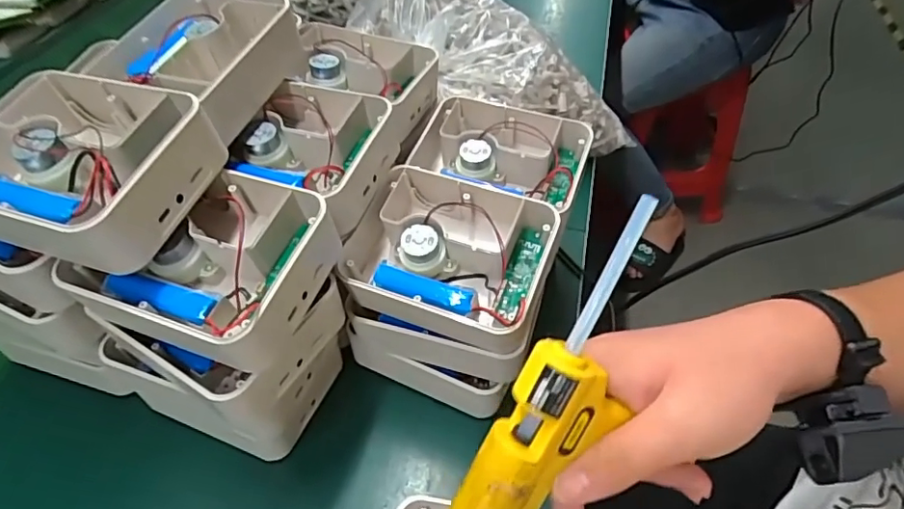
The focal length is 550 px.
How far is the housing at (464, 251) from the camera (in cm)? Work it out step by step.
Edge pixels: (344, 244), (537, 310)
Real span: about 13.7 cm
Span in the image = sqrt((537 - 344)^2 + (310 - 244)^2) = 204 px
Depth = focal length * real span / span in the image = 550 * 13.7 / 204 = 36.9 cm
